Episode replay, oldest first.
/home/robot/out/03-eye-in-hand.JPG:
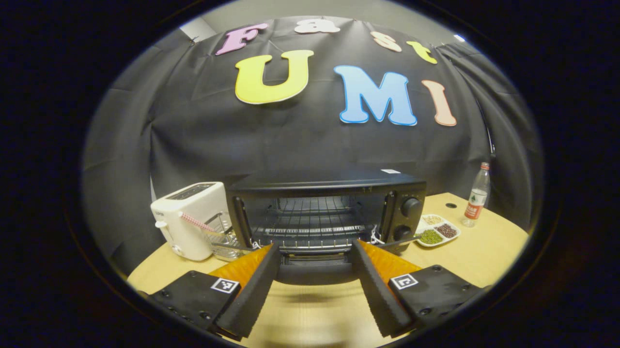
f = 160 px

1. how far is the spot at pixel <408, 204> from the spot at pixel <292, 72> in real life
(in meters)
0.633 m.
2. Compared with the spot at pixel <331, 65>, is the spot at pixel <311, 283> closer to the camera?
Yep.
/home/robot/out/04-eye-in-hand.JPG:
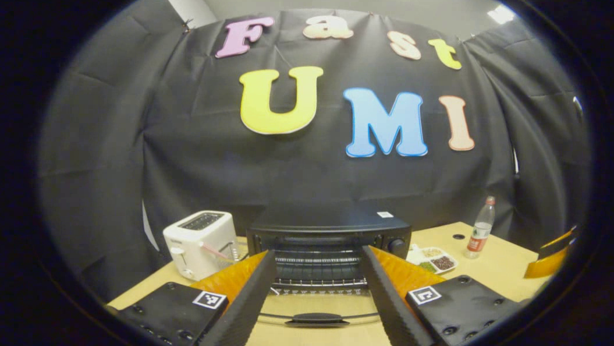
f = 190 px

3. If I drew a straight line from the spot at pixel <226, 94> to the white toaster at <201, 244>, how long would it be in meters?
0.662 m.
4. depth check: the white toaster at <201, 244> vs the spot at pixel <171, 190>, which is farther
The spot at pixel <171, 190>.
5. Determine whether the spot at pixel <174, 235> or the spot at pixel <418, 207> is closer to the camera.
The spot at pixel <174, 235>.
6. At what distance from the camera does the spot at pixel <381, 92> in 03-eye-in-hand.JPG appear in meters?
0.506 m.
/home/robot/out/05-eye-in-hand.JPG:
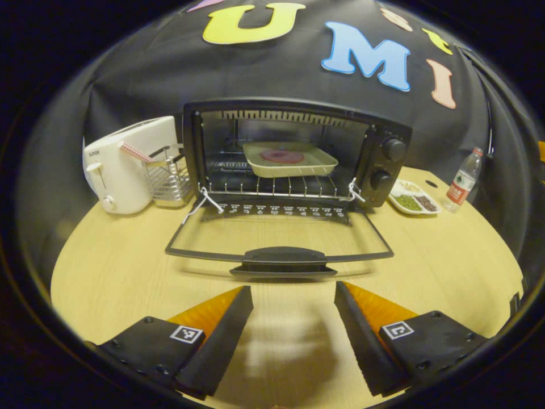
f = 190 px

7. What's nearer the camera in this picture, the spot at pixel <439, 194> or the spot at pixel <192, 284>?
The spot at pixel <192, 284>.
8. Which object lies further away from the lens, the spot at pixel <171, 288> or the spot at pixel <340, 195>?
The spot at pixel <340, 195>.
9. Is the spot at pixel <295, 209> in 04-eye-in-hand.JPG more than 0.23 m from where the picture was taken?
Yep.
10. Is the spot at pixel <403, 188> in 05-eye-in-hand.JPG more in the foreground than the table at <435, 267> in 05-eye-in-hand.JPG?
Nope.
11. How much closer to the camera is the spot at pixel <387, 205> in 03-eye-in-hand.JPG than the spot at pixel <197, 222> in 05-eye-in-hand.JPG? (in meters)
0.063 m.
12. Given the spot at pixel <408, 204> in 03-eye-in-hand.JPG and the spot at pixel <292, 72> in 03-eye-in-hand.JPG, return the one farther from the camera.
The spot at pixel <292, 72> in 03-eye-in-hand.JPG.
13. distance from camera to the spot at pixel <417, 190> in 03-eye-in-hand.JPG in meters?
0.207 m.
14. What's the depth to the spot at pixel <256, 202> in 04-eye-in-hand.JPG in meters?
0.694 m.
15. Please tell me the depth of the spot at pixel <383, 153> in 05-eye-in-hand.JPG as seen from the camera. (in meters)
0.225 m.
